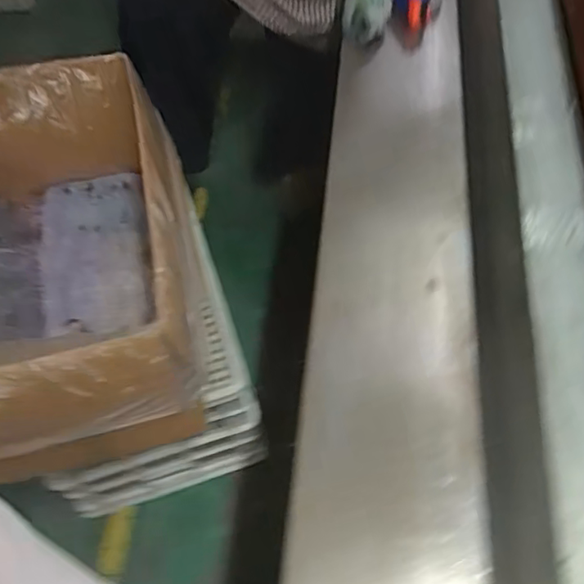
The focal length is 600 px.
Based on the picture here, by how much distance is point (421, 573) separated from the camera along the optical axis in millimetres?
702

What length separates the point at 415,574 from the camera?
70.3 cm

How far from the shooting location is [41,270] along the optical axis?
4.119 feet

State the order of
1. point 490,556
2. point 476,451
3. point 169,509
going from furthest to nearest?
point 169,509, point 476,451, point 490,556

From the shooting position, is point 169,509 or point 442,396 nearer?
point 442,396

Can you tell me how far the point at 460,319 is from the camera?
0.92 m

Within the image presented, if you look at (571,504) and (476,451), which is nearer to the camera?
(571,504)

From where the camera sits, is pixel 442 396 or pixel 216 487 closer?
pixel 442 396

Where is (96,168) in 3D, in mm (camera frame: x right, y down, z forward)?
(-411, -254, 1332)

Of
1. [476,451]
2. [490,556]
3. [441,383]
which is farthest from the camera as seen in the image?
[441,383]

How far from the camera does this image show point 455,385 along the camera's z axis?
851 millimetres

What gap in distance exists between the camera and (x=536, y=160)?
846mm

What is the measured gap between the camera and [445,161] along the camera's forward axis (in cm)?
116.4

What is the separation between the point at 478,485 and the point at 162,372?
1.497ft

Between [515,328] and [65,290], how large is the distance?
2.753 feet

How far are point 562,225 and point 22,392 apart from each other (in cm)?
75.0

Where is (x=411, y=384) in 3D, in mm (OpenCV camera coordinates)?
(177, 138, 871)

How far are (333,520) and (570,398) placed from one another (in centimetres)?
33.0

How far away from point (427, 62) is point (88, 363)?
41.02 inches

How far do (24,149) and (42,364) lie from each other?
0.66m

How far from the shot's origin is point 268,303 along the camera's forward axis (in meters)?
2.04

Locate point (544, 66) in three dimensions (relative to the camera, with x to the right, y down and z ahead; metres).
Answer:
(0.412, -0.364, 0.986)

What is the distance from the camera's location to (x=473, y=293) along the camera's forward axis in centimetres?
93.8
